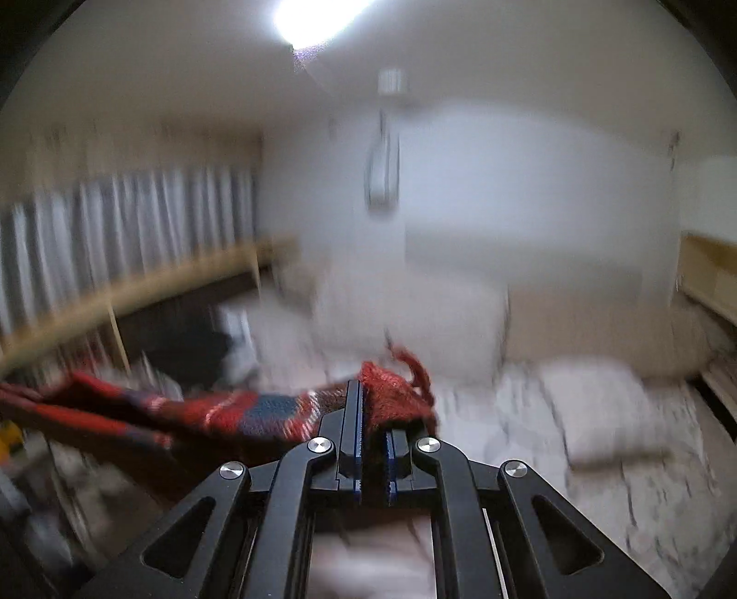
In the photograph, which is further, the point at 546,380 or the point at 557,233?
the point at 557,233

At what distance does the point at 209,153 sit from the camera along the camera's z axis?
104.3 cm

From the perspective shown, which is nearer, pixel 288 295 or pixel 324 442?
pixel 324 442

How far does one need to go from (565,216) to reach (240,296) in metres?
1.42

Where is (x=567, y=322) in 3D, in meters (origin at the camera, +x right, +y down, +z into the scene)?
(0.714, 0.020, 0.857)

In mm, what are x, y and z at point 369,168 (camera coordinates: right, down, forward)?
(-6, -625, 1084)

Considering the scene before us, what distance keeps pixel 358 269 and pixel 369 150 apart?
588 mm

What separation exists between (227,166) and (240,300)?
2.373 feet

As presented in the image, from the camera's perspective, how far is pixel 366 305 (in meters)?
0.97

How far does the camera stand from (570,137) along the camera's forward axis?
77.9 cm

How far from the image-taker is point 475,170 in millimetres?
1006

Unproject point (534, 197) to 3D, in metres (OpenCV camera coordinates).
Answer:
(0.669, -0.486, 0.950)

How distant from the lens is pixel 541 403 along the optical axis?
716mm

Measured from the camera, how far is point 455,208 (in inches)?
43.16

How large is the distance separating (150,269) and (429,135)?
52.04 inches

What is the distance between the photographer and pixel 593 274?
94.2 centimetres

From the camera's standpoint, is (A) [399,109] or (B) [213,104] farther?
(A) [399,109]

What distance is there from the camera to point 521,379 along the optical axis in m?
0.83

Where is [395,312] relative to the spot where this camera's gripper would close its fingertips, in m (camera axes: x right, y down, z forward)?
(0.080, -0.050, 0.812)

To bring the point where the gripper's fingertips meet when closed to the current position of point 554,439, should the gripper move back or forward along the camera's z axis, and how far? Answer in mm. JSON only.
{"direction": "forward", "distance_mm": 444}

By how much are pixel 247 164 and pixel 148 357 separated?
118.0cm

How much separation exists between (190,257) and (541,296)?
1.51 metres

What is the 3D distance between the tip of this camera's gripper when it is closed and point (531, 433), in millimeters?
692

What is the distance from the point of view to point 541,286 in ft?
3.47

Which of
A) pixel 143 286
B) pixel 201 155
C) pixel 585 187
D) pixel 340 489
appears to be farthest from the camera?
pixel 201 155

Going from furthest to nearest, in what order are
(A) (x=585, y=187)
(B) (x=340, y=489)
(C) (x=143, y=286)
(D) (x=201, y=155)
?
(D) (x=201, y=155), (A) (x=585, y=187), (C) (x=143, y=286), (B) (x=340, y=489)

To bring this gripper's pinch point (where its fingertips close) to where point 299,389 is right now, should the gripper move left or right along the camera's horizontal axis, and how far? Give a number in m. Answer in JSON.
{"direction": "left", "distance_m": 0.216}
